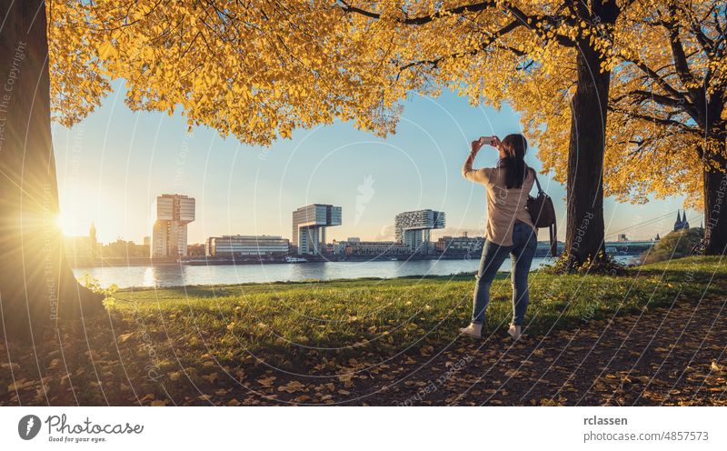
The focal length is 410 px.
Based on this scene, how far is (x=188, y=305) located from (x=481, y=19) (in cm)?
1013

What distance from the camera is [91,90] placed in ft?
28.8

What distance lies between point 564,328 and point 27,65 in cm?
836

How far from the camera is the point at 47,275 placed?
552 cm

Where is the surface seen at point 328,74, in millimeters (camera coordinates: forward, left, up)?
(8023, 682, 2948)

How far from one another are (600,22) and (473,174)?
8.30m

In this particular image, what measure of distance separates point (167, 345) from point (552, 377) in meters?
4.50

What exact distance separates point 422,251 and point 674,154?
44.6 m

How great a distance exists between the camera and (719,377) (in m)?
4.38

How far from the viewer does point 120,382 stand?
420 centimetres

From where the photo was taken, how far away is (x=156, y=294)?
1502 cm

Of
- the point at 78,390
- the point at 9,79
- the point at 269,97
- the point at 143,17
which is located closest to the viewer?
the point at 78,390

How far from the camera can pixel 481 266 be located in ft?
18.1

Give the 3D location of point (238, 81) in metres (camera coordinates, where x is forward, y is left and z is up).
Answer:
(6.55, 1.99, 2.29)

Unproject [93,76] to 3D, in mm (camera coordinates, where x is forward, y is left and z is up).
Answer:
(8758, 5749, 3160)

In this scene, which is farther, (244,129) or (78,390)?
(244,129)

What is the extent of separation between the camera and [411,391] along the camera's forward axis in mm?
4180

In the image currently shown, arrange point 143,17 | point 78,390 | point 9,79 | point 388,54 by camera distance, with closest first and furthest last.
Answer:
point 78,390 → point 9,79 → point 143,17 → point 388,54

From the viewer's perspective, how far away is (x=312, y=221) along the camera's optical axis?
1742 centimetres

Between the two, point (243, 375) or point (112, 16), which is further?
point (112, 16)

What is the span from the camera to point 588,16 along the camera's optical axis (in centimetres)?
1087

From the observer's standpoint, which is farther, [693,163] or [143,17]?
[693,163]

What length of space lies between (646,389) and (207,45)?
719 centimetres
